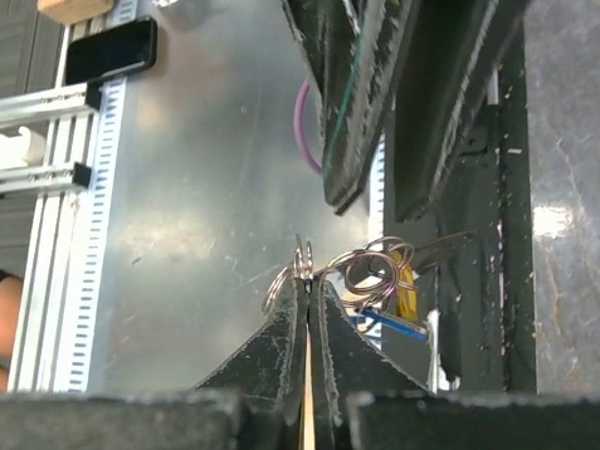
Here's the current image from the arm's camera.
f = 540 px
<question>Compute the depth of point (219,0) in camera coordinates. Answer in centimetres. Answer in JSON.</question>
<answer>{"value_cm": 69.4}</answer>
<question>What is the depth value of point (18,250)? Answer in centimetres. Answer in JSON.</question>
<answer>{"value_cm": 186.4}</answer>
<question>At what distance from the camera does point (127,8) appear? Answer in centimetres. Answer in JSON.</question>
<answer>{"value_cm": 75.0}</answer>
<question>How much distance separates the camera from point (59,400)? Answer in centimetres. Answer in JSON.</question>
<answer>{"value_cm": 3.5}</answer>
<question>Check whether point (453,241) lies at a greater depth than point (233,221). Answer in JSON.</question>
<answer>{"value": false}</answer>
